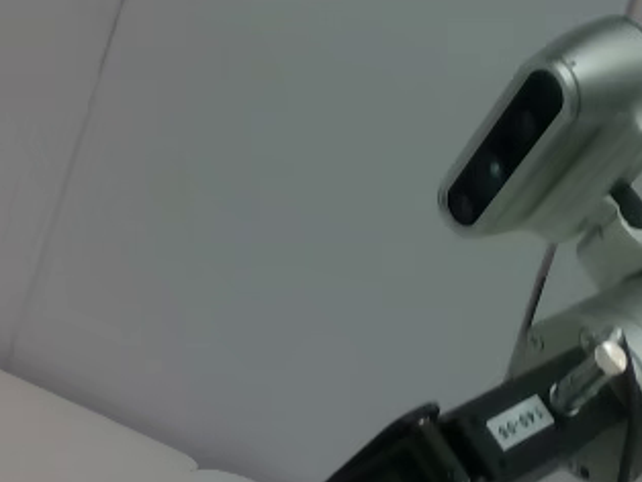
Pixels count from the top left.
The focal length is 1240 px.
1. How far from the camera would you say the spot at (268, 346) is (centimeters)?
92.8 centimeters.
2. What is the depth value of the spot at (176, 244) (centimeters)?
96.3 centimeters.
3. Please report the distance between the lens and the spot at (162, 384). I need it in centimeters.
95.9 centimeters.
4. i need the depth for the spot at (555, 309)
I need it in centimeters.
84.7 centimeters.
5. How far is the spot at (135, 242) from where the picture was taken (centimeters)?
97.7 centimeters.
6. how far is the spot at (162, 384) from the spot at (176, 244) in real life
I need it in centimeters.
10.8 centimeters.
